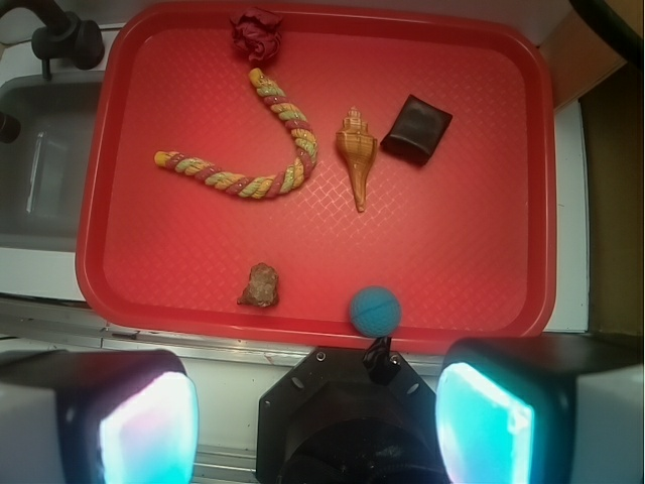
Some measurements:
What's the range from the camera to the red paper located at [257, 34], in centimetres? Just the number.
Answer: 30.2
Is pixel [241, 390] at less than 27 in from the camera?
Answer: Yes
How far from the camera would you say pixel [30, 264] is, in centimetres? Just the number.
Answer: 32.0
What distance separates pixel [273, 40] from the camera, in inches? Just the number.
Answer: 12.1
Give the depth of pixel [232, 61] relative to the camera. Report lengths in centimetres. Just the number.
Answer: 31.9
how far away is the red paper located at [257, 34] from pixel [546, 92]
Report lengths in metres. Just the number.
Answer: 0.281
